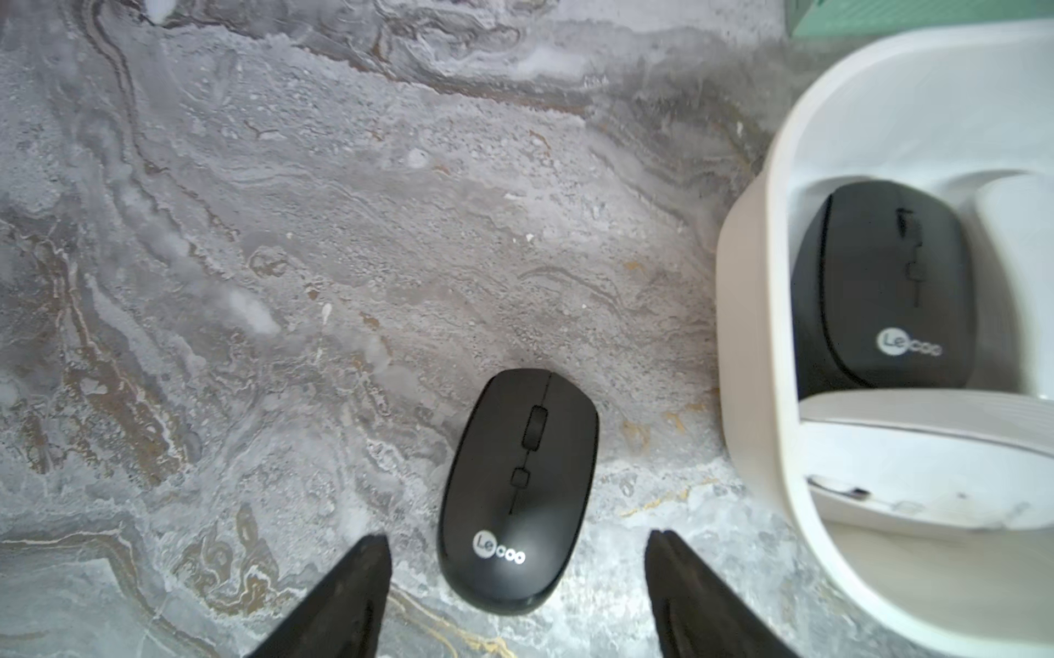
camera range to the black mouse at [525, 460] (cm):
14.6
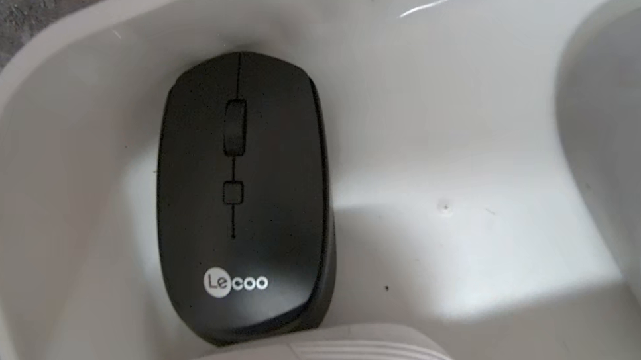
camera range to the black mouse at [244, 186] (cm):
13.8
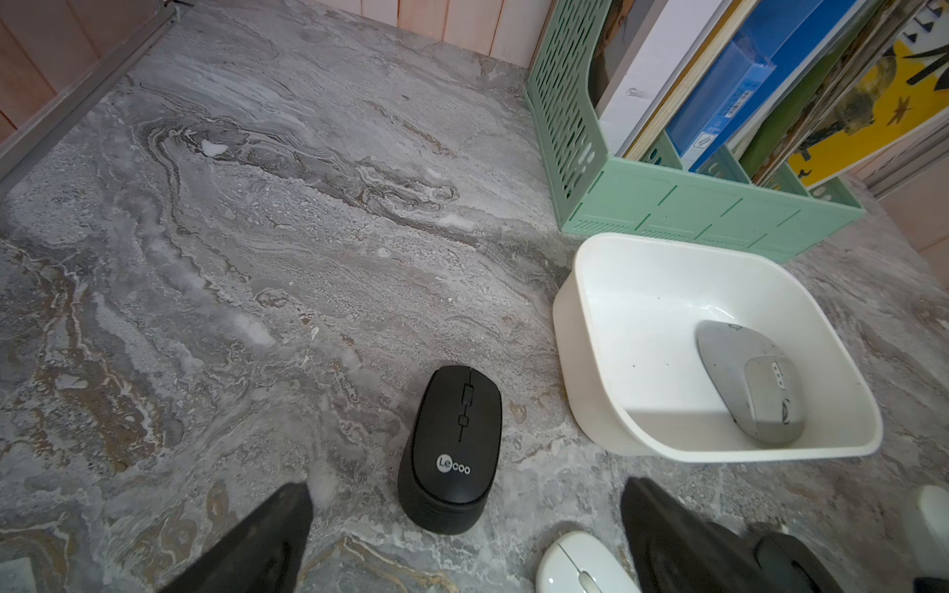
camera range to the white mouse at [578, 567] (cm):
19.8
